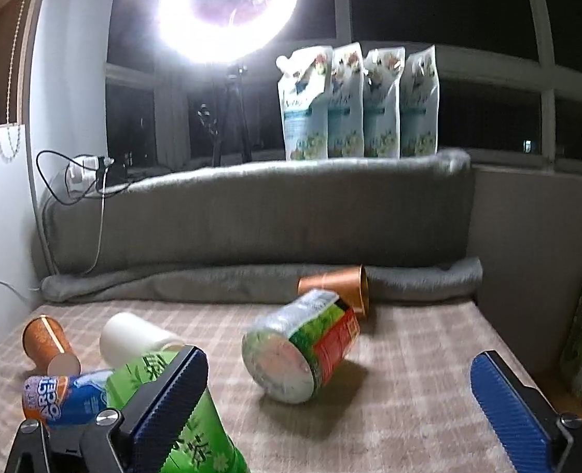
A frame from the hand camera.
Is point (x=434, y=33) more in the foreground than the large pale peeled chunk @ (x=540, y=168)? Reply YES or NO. Large pale peeled chunk not found
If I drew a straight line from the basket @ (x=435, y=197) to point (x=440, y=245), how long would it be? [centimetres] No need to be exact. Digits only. Not in frame
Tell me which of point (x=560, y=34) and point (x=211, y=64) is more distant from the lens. point (x=560, y=34)
